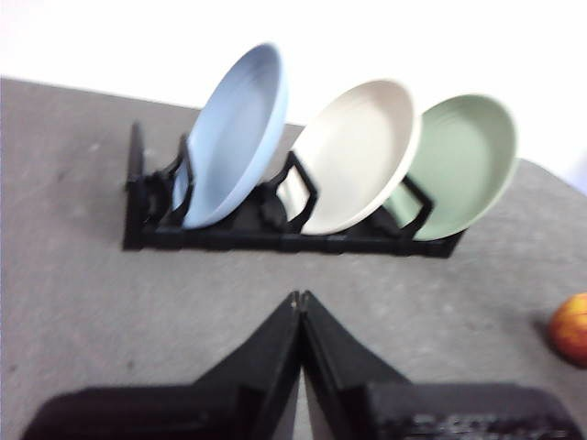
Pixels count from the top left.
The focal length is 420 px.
Increasing the gripper's distance from the black plate rack @ <258, 225> requires a lateral move to the right.
The gripper backs away from the blue plate @ <235, 135> by moving to the right.
the on-screen vertical direction for getting the black plate rack @ <258, 225> to the blue plate @ <235, 135> is up
